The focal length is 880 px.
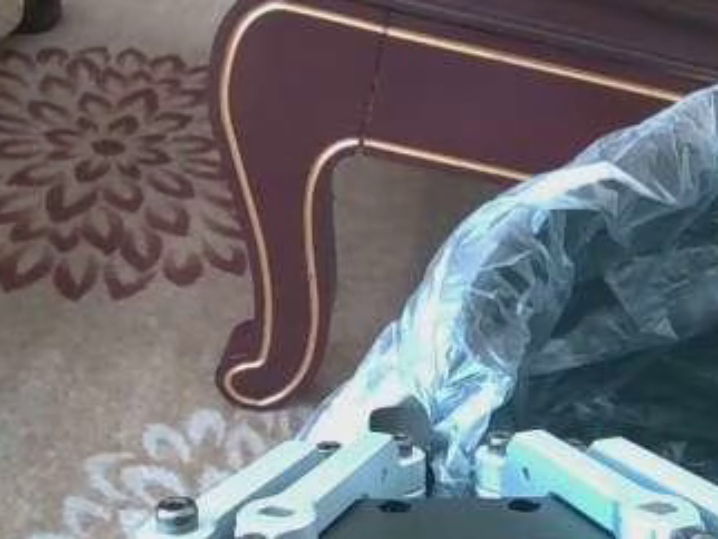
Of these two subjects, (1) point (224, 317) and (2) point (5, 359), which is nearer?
(2) point (5, 359)

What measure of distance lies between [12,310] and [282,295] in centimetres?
30.9

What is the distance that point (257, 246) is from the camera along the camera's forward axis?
2.400 ft

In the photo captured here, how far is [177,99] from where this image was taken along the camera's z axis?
4.164ft

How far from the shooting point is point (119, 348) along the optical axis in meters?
0.878

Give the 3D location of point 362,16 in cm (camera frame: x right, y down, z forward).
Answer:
(0.2, -17.4, 59.6)

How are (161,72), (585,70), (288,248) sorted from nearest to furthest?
(585,70) < (288,248) < (161,72)

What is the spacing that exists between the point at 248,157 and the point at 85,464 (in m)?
0.307

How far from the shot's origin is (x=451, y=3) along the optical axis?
58.0 cm

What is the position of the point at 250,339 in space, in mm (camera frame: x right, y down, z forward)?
(-99, 64, 819)

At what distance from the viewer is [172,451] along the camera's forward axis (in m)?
0.795

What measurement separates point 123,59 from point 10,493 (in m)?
0.786

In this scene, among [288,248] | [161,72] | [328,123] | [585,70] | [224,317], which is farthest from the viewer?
[161,72]

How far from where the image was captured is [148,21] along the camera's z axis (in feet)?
4.754

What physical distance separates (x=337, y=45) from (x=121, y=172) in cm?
57.3

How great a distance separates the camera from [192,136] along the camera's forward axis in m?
1.196

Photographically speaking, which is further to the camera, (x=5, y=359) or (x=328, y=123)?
(x=5, y=359)

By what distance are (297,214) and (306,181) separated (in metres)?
0.034

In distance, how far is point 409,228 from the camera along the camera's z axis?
112.5 cm

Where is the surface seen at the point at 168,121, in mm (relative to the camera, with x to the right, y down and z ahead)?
(-263, -206, 1216)

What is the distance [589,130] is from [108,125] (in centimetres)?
76.1

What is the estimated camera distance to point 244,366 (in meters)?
0.821
